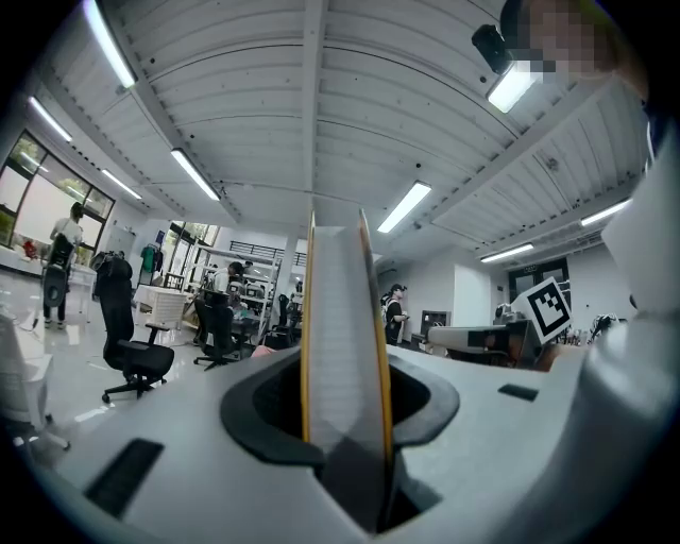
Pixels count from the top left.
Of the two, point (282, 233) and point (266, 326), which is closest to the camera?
point (266, 326)
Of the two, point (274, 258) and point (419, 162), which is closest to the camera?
point (419, 162)
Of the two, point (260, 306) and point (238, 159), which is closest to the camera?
point (238, 159)
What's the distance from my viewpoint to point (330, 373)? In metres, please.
0.07m
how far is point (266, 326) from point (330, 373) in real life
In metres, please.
3.51m
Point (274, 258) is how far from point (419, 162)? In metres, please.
2.86m
